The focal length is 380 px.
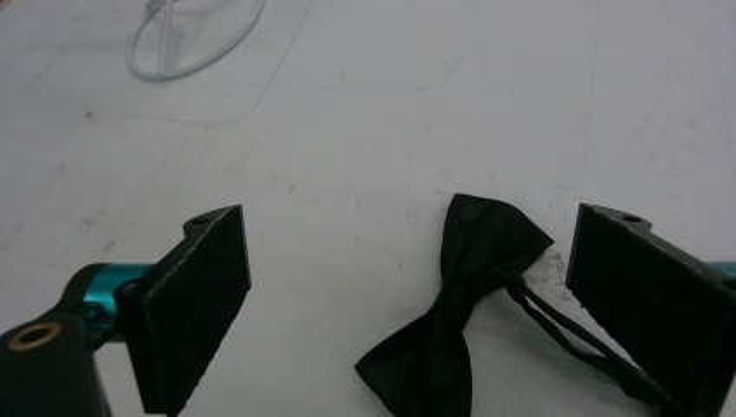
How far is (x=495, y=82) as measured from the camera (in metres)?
0.208

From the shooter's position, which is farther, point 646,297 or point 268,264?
point 268,264

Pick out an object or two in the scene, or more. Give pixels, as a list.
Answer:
- black bow tie [460, 294]

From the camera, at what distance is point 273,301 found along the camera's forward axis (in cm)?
19.1

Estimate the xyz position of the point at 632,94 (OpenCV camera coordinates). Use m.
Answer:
(0.128, -0.055, 0.181)

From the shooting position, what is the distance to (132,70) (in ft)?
1.053

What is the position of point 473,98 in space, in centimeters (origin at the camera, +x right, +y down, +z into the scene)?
(5.8, -6.1, 20.9)

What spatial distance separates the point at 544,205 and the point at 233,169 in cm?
18.0

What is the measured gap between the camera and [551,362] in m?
0.146

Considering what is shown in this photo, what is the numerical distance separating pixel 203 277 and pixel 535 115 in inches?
6.93

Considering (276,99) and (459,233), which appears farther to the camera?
(276,99)

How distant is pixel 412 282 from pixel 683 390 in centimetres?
11.4

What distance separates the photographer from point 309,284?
189 mm

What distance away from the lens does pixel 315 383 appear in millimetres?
167

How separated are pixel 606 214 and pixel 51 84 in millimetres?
463

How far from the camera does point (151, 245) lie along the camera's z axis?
0.751 ft

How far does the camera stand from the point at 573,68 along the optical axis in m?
0.197

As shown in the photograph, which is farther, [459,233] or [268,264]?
[268,264]
